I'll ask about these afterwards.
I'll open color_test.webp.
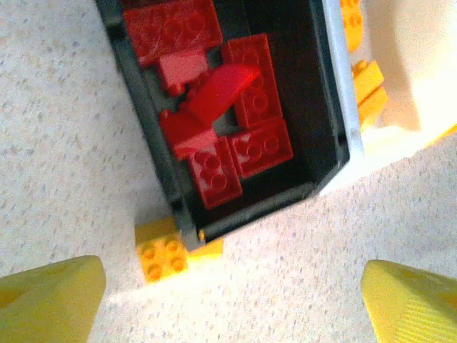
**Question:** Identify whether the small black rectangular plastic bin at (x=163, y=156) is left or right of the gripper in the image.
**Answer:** left

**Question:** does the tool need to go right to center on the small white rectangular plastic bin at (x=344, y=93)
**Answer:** yes

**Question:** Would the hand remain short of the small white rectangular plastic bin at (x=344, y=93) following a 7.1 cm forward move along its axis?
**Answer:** yes

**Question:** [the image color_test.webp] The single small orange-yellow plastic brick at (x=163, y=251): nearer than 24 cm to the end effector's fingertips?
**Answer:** yes

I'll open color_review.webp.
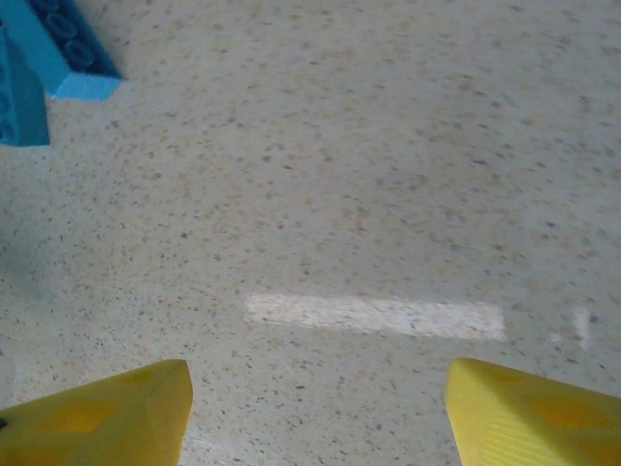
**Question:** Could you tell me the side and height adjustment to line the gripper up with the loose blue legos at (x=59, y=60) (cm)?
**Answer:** left by 12.1 cm, up by 6.9 cm

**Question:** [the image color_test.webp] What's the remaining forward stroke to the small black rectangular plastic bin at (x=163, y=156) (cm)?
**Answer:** 6.7 cm

